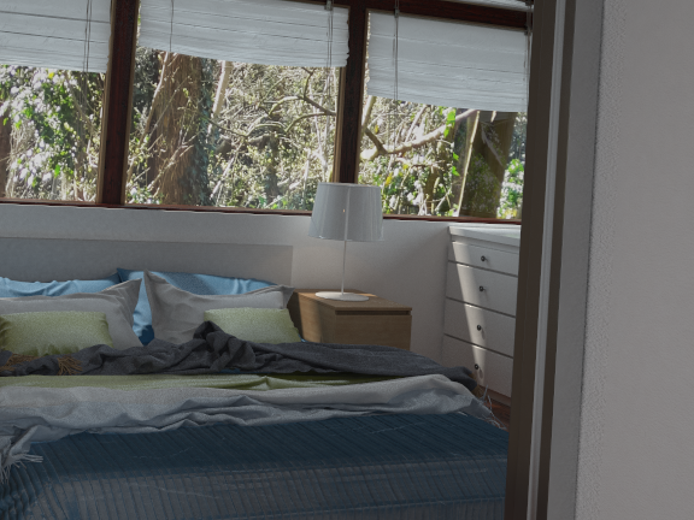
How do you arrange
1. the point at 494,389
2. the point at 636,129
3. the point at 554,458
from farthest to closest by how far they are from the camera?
1. the point at 494,389
2. the point at 554,458
3. the point at 636,129

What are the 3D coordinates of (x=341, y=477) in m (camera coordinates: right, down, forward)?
(-0.02, 0.66, 3.38)

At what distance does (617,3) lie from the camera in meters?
1.46

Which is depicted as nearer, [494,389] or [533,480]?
[533,480]

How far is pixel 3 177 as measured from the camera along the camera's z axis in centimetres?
513

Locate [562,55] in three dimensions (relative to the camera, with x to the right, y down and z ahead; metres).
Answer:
(0.30, -0.29, 1.49)

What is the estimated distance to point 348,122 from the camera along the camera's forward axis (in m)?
5.97

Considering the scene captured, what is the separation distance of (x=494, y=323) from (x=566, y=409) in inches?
170

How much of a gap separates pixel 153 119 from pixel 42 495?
2.85 m

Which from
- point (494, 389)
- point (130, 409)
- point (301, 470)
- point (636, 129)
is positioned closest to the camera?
point (636, 129)

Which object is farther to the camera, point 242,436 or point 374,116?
point 374,116

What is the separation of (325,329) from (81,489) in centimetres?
240

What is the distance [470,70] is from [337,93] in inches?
34.9

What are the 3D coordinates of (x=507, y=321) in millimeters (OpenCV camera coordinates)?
(837, 312, 5704)

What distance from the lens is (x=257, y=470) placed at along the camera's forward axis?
3.29 meters

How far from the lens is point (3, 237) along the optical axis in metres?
5.00

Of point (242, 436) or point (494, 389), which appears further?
point (494, 389)

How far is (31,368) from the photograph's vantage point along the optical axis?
395 cm

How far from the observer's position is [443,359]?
6.24 m

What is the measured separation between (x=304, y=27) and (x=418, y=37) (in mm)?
740

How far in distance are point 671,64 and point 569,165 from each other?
198 millimetres

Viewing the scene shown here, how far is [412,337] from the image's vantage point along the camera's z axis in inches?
243

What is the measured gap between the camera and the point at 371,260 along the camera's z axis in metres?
5.99
